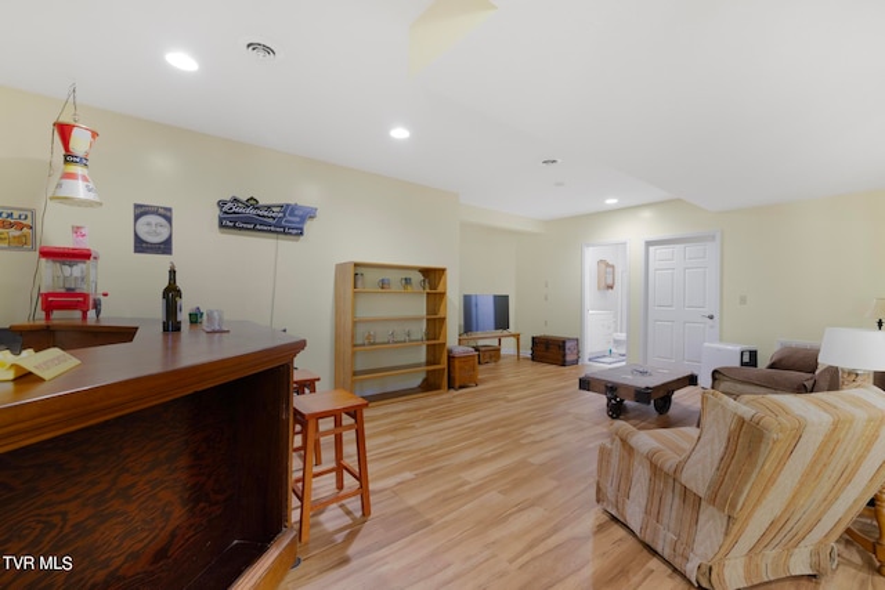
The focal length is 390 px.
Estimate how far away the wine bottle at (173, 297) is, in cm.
172.9
